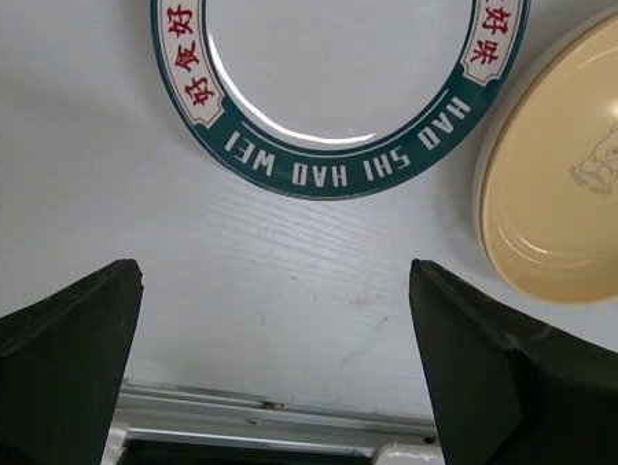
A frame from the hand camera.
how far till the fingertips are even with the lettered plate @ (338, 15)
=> The lettered plate @ (338, 15): 14.9cm.
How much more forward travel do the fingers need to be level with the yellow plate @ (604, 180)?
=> Estimated 15.6cm.
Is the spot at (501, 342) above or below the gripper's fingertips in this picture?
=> In the picture, the spot at (501, 342) is below the gripper's fingertips.
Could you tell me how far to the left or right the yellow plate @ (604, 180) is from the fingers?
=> I'd say 21.3cm to the right.
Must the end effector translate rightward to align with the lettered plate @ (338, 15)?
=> Yep.
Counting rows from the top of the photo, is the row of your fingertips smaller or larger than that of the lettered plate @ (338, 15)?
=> The row number is larger for the fingertips.
